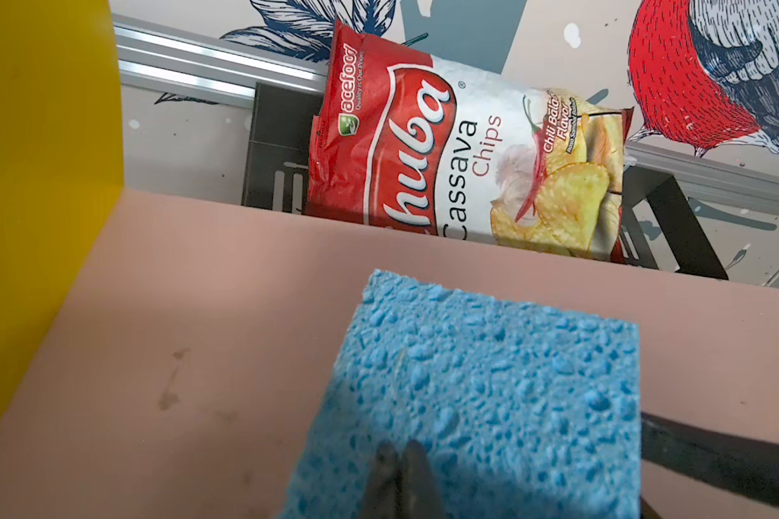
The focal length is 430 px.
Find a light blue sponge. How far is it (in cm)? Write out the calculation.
Position in the image: (489, 398)
Edges: (308, 438), (640, 438)
Size in the image = 640 - 308 = 332 px
Physical size: about 7.6 cm
Distance from the camera = focal length * physical size / size in the image = 430 * 7.6 / 332 = 9.8 cm
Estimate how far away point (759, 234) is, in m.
0.61
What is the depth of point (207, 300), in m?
0.15
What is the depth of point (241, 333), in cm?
14.8
